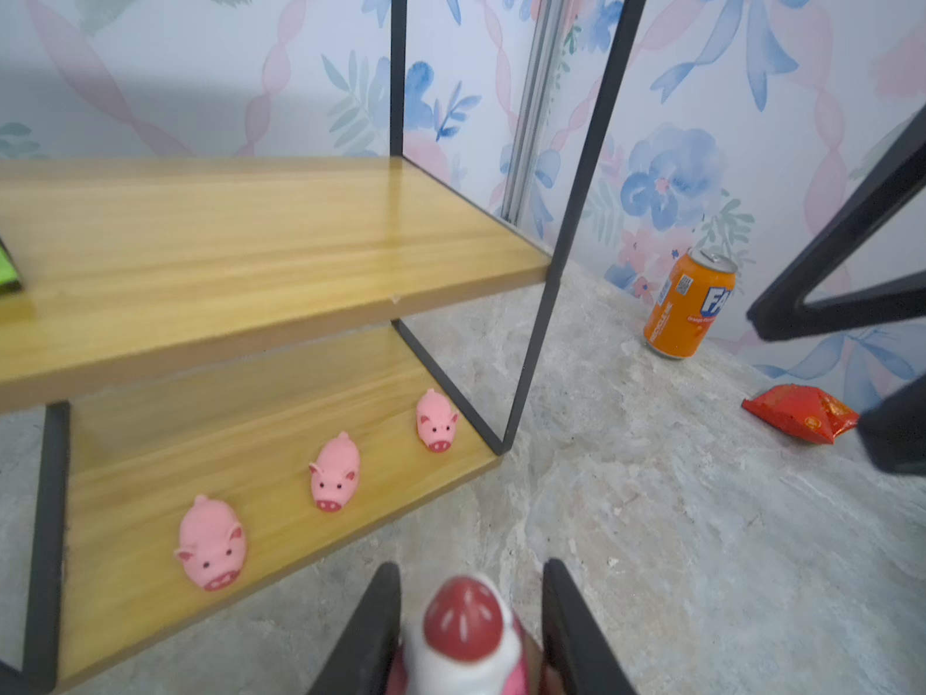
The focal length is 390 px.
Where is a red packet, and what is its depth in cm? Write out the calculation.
Position in the image: (801, 413)
Opposite edges: (787, 434), (814, 387)
Span in the image = sqrt((814 - 787)**2 + (434 - 387)**2) = 54 px
True span ~ 5.9 cm
Depth = focal length * true span / span in the image = 390 * 5.9 / 54 = 42.6 cm
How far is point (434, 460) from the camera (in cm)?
31.6
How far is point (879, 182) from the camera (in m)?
0.117
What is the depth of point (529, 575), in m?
0.272
